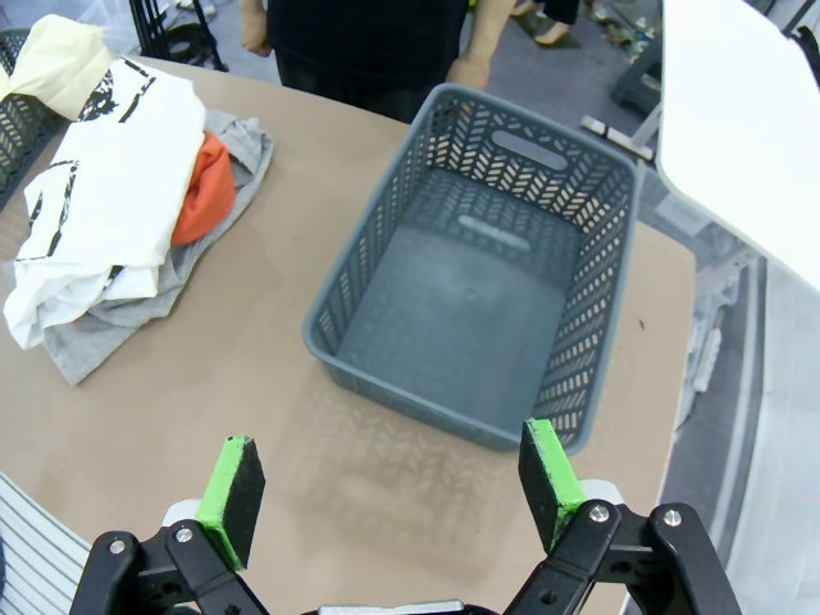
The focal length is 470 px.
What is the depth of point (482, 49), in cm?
66.7
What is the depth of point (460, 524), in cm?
40.2
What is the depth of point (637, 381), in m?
0.47
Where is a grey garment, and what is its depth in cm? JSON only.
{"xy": [81, 345], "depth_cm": 40.2}
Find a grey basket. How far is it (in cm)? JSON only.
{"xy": [465, 308], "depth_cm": 47.2}
